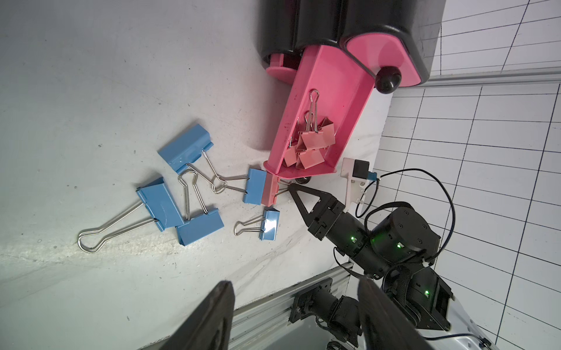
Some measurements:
Prompt: Moving a pointer rightward across the image, is the boxy blue clip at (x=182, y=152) reached after the black knob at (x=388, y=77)?
Response: no

Prompt: Is it wrong to say that the boxy blue clip sits left of the black knob from the camera's point of view?
Response: no

